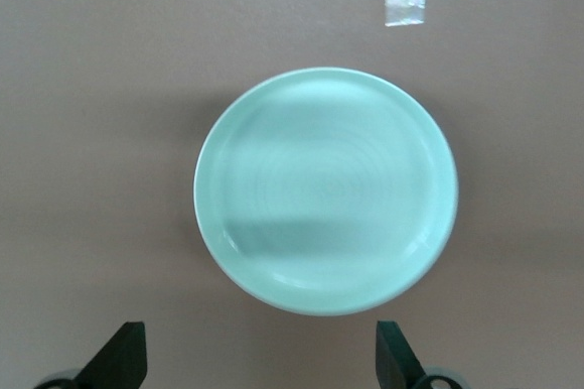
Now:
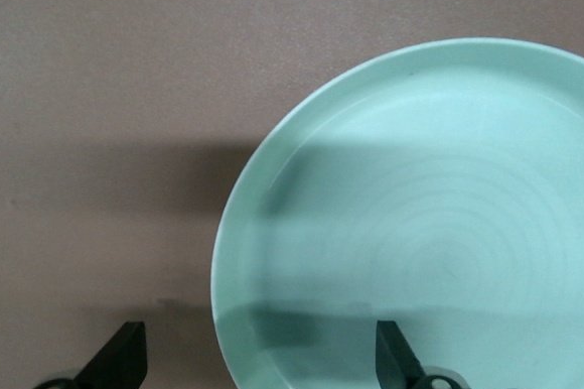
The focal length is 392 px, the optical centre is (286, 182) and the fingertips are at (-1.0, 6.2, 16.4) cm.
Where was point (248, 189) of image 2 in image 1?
[223, 128]
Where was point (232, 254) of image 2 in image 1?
[207, 174]
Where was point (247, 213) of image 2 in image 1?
[220, 143]
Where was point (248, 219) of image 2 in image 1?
[220, 147]
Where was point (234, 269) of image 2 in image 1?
[208, 188]
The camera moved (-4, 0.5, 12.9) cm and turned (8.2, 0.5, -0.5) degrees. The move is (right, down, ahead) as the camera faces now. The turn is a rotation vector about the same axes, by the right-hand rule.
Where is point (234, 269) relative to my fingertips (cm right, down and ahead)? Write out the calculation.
Match in image 1: (208, 188)
Lens distortion: small
Without the rotation = (208, 188) rotated by (-8.2, -0.5, 0.5) degrees = (203, 244)
Disparity in x = 203 - 234 = -31 px
Pixels from centre = 203 - 286 = -83 px
Depth = (focal length · move right - pixels from centre · move ahead) / disparity = (392 · (-4) - (-83) · 12.9) / (-31) = (-1568 - (-1070.7)) / (-31) = -497.3 / (-31) = 16.0 cm
Right of the camera = (x - centre x) · depth / focal length = (234 - 286) · 16.0 / 392 = -2.1 cm
Down from the camera = (y - centre y) · depth / focal length = (269 - 182) · 16.0 / 392 = 3.6 cm
Offset = (right, down, depth) - fingertips = (-2.1, 3.6, 16.0) - (-1.0, 6.2, 16.4) = (-1.1, -2.6, -0.4) cm
Is that point where the fingertips would close? no
